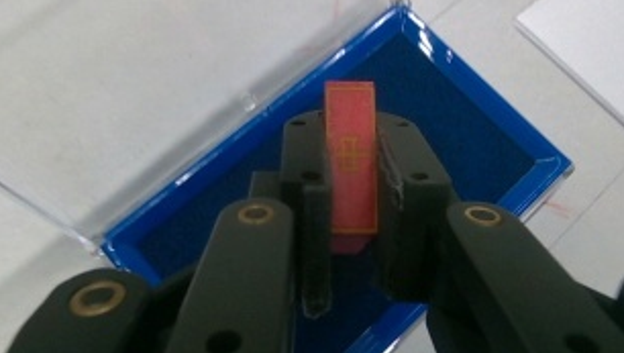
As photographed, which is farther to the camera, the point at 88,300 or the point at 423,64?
the point at 423,64

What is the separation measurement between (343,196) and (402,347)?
0.068m

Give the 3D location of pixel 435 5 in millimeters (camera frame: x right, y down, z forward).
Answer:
(50, -69, 181)

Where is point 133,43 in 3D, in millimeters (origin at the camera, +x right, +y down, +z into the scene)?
(-68, -51, 171)

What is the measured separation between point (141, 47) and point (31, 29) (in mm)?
43

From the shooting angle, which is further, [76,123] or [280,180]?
[76,123]

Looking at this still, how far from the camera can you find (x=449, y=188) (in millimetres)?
84

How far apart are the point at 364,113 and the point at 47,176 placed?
4.60 inches

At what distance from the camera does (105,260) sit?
14.7 centimetres

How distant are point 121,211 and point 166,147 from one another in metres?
0.027

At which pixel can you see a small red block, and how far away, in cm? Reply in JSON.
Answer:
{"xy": [351, 164], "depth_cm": 10.5}

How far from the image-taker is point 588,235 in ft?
0.509

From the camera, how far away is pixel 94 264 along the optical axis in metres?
0.147

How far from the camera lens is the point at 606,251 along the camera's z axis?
0.154 m

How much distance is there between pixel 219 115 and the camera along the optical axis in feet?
0.538

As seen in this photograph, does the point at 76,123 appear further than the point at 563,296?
Yes

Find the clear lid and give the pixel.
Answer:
[135, 60]

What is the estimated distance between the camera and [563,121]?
0.550 ft

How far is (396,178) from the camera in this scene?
89mm
